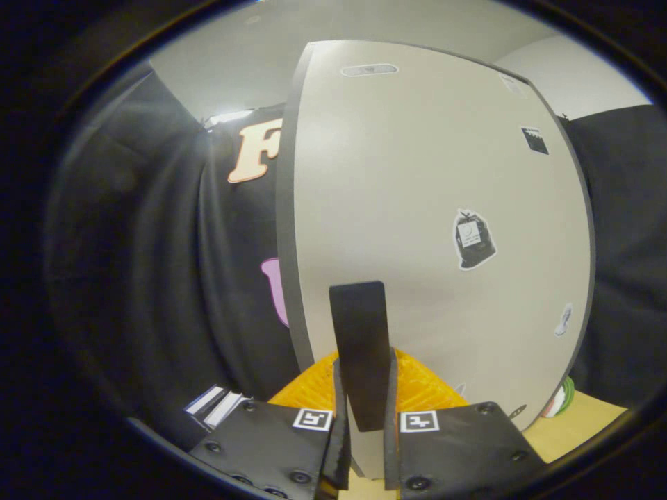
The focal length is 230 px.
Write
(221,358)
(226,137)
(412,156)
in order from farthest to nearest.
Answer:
(226,137)
(221,358)
(412,156)

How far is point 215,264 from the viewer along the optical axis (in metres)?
0.701

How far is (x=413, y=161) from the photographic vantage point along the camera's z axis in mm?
152

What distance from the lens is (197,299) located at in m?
0.672

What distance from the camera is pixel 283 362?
634mm

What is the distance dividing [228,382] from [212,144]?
1.060m

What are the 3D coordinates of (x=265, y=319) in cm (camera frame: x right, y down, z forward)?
(-22.1, 23.8, 65.7)

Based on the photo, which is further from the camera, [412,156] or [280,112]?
[280,112]

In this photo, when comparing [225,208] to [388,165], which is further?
[225,208]

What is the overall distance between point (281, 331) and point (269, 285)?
0.542 ft

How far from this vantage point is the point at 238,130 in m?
0.773

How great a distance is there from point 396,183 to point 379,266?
69 millimetres

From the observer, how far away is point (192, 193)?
722mm

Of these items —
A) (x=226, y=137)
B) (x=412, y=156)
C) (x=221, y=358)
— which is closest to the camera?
(x=412, y=156)

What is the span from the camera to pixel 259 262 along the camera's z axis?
26.71 inches

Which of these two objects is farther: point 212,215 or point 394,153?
point 212,215

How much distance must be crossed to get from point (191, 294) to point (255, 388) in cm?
43.0

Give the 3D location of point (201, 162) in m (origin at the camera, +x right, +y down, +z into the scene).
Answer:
(-0.563, -0.403, 0.755)

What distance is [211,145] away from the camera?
78.2 cm

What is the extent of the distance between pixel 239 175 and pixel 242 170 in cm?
2.2

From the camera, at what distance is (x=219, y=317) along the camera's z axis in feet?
2.216

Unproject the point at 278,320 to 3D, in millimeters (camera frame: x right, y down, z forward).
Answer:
(-176, 240, 652)

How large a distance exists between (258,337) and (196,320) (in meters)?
0.237
